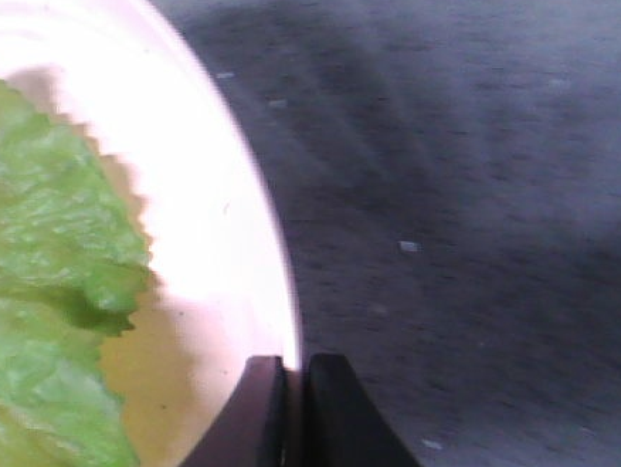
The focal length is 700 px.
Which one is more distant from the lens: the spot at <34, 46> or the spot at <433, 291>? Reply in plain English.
Given the spot at <34, 46> and the spot at <433, 291>, the farther one from the lens is the spot at <433, 291>.
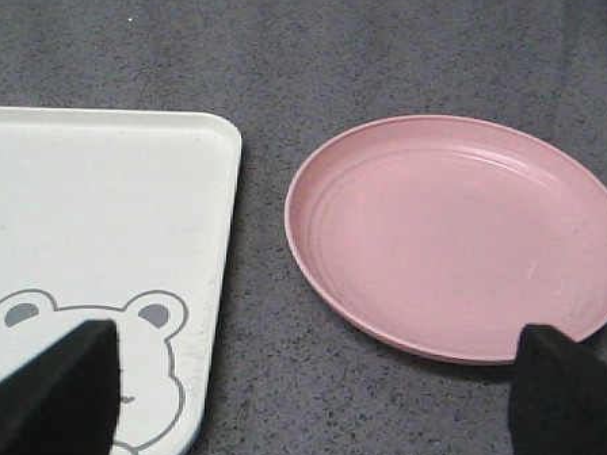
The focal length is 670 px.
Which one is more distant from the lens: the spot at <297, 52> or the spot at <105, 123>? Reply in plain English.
Given the spot at <297, 52> and the spot at <105, 123>, the farther one from the lens is the spot at <297, 52>.
